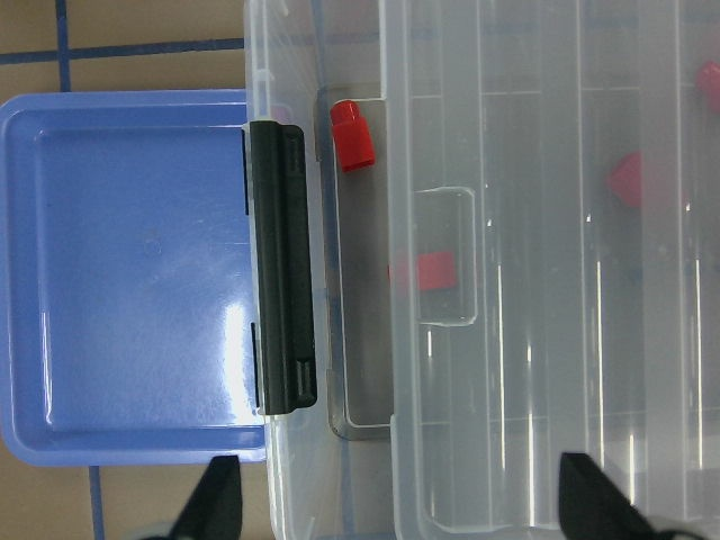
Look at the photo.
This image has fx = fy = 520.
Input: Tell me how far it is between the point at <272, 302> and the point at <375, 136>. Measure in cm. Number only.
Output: 22.9
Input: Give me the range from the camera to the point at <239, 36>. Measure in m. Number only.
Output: 0.491
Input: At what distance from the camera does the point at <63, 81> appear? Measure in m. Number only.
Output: 0.493
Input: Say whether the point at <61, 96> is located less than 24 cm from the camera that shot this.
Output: no
